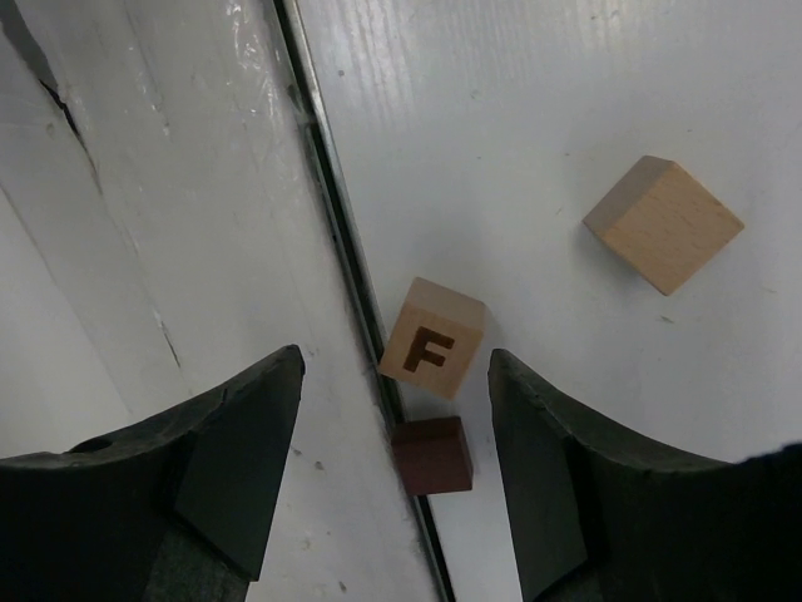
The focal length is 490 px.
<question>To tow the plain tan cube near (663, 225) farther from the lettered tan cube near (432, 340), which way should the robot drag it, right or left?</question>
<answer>right</answer>
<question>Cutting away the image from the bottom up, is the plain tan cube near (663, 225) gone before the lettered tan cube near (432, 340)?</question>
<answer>no</answer>
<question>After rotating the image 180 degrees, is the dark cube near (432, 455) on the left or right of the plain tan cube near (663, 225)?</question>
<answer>right</answer>
